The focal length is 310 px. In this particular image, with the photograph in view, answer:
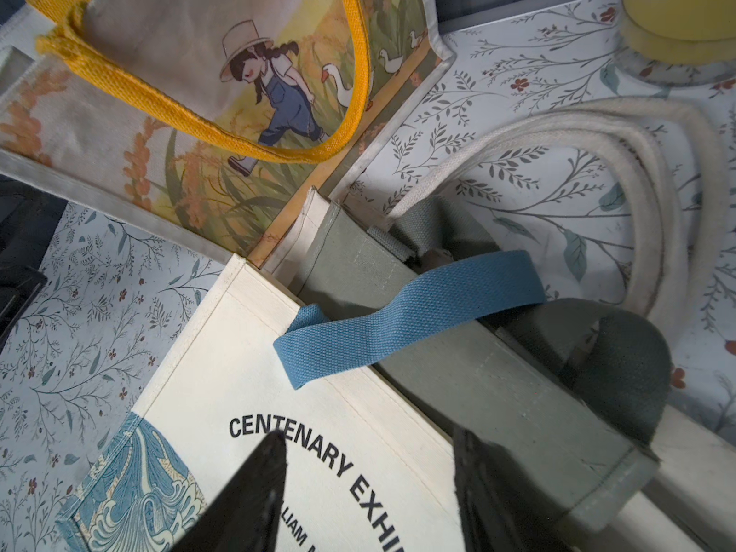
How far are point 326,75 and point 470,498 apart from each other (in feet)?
1.020

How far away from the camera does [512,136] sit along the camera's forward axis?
25.0 centimetres

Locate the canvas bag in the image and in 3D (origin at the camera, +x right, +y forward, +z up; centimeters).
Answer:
[230,372], at (-11.1, 25.3, -7.3)

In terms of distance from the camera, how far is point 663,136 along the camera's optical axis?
23.6cm

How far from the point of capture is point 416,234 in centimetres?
22.7

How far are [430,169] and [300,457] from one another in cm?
26.2

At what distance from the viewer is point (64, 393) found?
0.448 metres

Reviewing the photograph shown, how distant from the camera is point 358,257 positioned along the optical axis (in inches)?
9.34

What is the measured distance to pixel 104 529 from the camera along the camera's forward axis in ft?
0.811

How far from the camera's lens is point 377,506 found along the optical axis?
0.632ft

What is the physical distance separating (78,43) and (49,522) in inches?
20.18

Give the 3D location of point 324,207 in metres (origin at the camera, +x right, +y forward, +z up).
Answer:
(-0.040, 0.286, 0.060)

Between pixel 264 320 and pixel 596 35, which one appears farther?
pixel 596 35

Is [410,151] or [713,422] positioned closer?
[713,422]

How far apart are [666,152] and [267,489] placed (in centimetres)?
32.8

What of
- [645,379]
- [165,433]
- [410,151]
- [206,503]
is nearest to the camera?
[645,379]

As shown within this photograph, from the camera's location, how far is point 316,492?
0.696 feet

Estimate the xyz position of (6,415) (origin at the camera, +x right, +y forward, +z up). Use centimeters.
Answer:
(-55.8, 48.9, -20.2)
